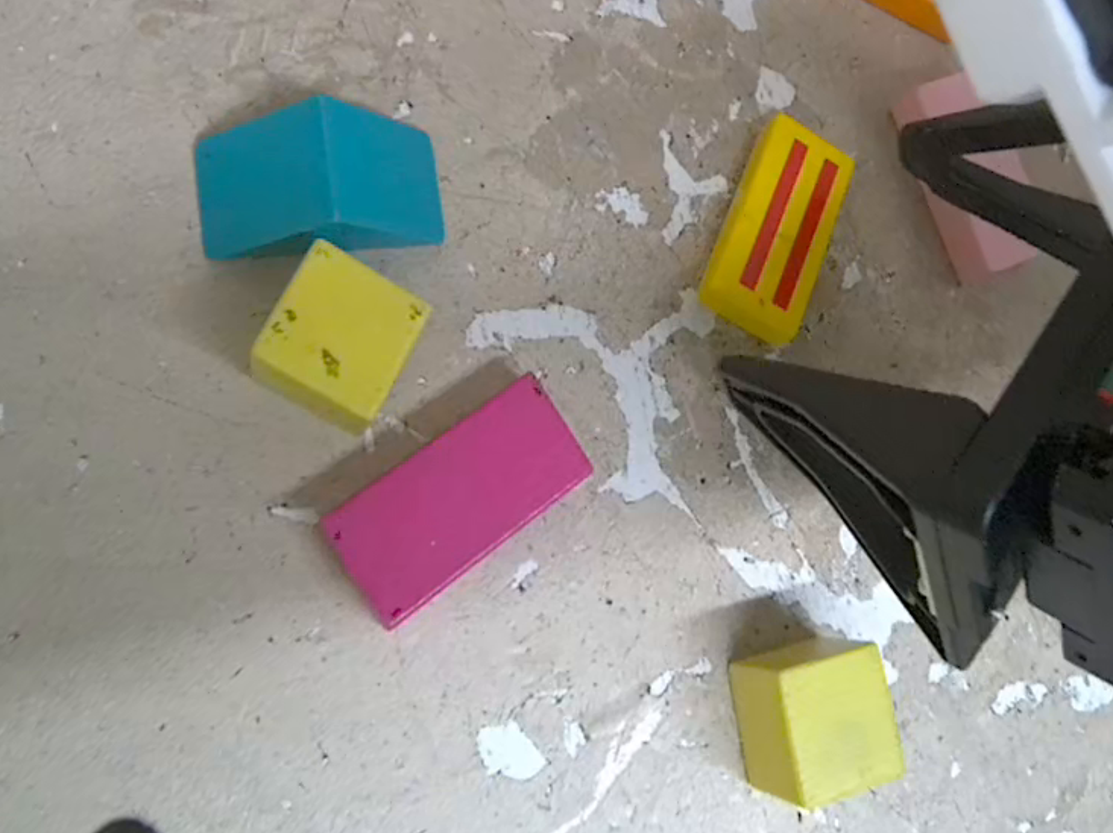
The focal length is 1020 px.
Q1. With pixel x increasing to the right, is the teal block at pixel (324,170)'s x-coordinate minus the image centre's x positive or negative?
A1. Negative

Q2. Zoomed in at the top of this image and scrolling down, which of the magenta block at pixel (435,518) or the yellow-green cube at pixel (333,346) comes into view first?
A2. The yellow-green cube

